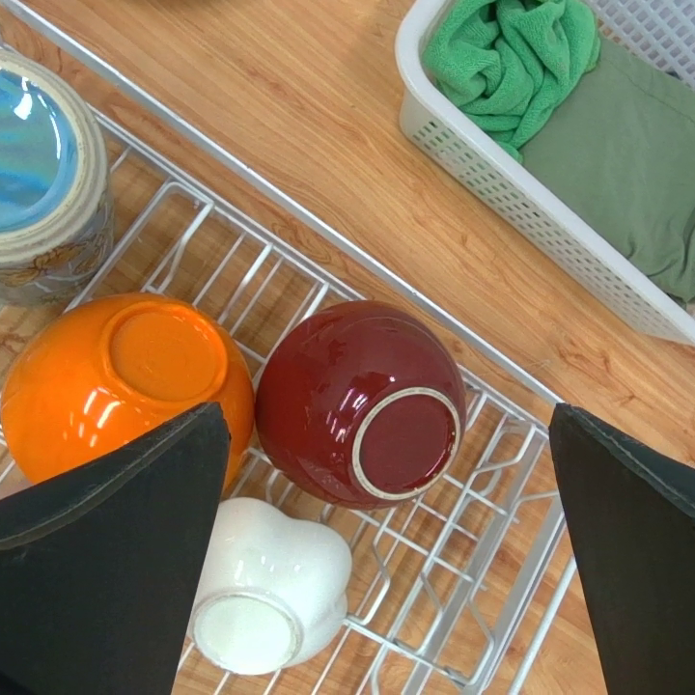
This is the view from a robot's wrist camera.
(1) A puck slides from the bright green cloth at (510,54) horizontally toward the right border of the image. Will it go over the image's central vertical line?
Solution: No
(2) To get the orange bowl at (132,358) out of the picture by the longest sideways route, do I slide it right or left?
Solution: Right
